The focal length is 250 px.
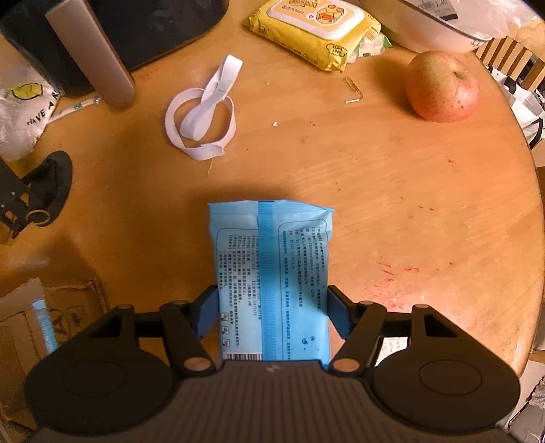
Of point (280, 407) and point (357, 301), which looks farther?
point (357, 301)

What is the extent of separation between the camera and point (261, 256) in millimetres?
135

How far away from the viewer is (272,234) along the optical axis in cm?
13.8

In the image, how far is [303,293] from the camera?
13.1cm

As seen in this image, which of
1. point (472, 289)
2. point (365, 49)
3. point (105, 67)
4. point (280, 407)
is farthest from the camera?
point (365, 49)

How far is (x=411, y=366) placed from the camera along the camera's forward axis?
0.050m

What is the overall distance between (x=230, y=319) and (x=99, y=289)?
142mm

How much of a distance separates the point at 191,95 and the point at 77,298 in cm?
20.1

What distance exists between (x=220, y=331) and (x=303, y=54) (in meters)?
0.248

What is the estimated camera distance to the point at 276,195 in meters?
0.197

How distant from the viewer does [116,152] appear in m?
0.207

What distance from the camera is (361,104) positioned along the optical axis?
8.19 inches

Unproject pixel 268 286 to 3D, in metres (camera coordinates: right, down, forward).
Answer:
(-0.001, 0.030, 0.131)

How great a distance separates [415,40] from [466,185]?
170 millimetres

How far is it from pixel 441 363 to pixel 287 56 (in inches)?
10.87

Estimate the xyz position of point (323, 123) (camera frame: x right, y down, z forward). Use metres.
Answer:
(0.046, -0.093, 0.205)

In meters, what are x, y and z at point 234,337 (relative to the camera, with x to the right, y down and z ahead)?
(-0.020, 0.058, 0.127)

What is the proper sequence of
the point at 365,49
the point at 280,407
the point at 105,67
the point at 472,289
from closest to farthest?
the point at 280,407, the point at 105,67, the point at 472,289, the point at 365,49

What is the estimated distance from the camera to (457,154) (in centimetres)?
20.0

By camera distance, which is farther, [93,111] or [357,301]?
[93,111]

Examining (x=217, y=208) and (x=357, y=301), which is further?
(x=357, y=301)

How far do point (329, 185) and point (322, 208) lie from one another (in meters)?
0.062

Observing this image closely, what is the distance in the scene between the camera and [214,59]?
22.0cm
